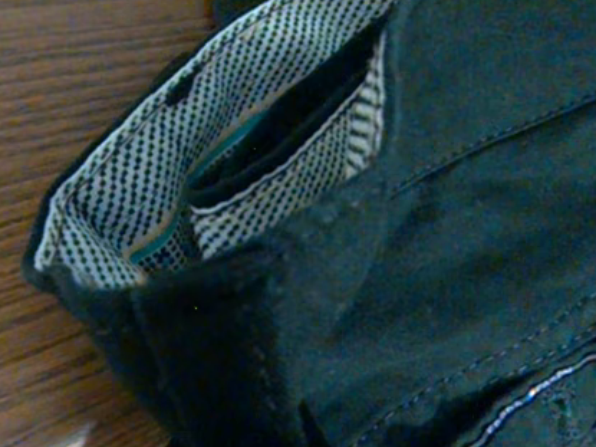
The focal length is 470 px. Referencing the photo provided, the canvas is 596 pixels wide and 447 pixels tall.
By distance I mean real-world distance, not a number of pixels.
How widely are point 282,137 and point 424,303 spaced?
0.068 metres

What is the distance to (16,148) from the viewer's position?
0.268ft

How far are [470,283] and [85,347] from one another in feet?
0.378

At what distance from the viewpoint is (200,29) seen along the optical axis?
10.4cm

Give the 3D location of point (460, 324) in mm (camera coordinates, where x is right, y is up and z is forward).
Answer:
(50, -31, 151)

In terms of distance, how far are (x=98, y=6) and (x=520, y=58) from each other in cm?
12.8

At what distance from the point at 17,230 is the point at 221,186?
0.132ft

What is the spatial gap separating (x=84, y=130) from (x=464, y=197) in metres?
0.111

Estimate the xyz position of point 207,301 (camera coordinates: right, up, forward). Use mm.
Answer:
(-12, -10, 62)

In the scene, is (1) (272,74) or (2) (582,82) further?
(2) (582,82)

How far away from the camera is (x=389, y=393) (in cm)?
13.8

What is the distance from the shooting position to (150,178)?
8.8cm

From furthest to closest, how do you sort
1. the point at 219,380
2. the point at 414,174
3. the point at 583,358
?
the point at 583,358
the point at 414,174
the point at 219,380

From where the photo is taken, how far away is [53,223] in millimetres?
78

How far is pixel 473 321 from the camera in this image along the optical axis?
0.155m

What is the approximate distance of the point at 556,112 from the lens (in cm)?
16.8

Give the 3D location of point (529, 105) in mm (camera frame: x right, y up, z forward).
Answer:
(75, 38, 160)

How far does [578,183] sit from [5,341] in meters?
0.187

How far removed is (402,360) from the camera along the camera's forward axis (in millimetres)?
138

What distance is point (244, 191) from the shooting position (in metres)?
0.097

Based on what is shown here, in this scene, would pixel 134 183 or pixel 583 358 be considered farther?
pixel 583 358

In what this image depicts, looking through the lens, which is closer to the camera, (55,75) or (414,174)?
(55,75)

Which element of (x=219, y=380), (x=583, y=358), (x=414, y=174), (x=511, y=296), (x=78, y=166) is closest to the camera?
(x=219, y=380)
